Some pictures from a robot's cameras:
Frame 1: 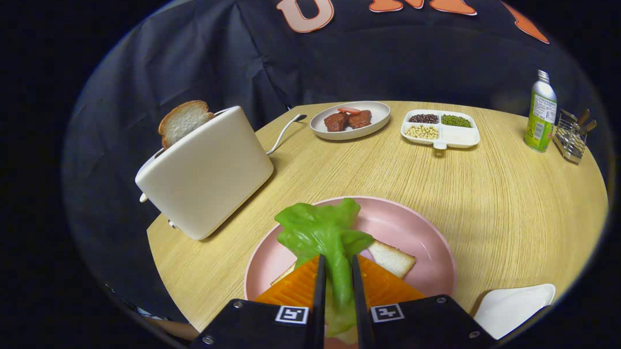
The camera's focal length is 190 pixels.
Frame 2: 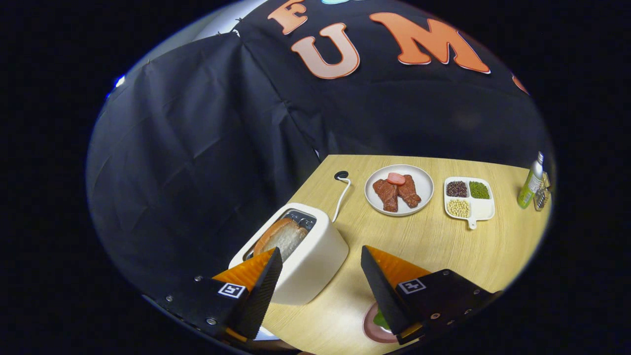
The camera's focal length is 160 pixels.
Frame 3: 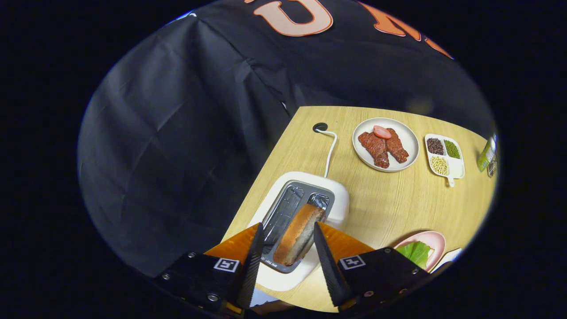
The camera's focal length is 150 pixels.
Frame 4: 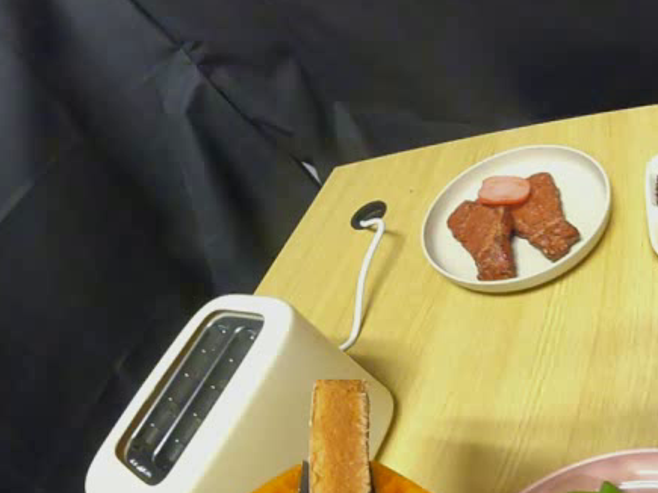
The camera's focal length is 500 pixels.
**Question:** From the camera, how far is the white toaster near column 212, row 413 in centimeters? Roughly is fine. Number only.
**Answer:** 28

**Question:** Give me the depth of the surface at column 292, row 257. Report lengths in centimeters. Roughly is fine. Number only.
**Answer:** 73

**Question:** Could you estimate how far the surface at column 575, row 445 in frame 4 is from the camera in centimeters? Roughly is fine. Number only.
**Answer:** 29

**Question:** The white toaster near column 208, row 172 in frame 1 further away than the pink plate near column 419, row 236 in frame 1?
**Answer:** Yep

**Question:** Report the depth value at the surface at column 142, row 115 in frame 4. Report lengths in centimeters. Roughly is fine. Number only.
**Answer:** 98

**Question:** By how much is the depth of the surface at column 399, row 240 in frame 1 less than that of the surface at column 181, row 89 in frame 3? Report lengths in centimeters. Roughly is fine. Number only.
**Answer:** 30

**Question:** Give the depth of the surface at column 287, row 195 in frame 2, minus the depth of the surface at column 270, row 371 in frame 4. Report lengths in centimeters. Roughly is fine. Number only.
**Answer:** 81

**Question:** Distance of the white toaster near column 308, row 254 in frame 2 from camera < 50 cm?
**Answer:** Yep

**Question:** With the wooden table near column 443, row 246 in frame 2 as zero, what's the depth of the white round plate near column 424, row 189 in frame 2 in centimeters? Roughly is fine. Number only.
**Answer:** 14

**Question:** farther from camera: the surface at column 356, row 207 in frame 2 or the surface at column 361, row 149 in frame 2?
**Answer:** surface at column 361, row 149 in frame 2

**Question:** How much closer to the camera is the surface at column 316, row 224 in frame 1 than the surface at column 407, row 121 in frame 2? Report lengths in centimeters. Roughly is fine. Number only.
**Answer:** 39

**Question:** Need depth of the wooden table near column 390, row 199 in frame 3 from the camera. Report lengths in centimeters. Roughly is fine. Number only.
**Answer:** 28

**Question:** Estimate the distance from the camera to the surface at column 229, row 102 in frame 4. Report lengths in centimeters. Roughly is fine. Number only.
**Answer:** 105

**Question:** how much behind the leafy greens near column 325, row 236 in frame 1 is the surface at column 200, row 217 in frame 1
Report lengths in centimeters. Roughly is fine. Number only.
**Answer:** 12

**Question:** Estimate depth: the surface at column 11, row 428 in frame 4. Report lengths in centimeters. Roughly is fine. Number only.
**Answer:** 75

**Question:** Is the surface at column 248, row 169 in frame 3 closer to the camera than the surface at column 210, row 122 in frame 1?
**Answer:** Nope

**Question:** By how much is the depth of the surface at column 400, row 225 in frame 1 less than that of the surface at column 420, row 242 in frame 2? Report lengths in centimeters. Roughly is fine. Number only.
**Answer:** 12

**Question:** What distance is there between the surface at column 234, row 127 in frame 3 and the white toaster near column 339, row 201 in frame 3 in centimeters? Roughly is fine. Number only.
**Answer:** 85

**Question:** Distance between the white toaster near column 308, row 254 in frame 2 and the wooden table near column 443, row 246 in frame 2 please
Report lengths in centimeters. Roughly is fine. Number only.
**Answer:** 31

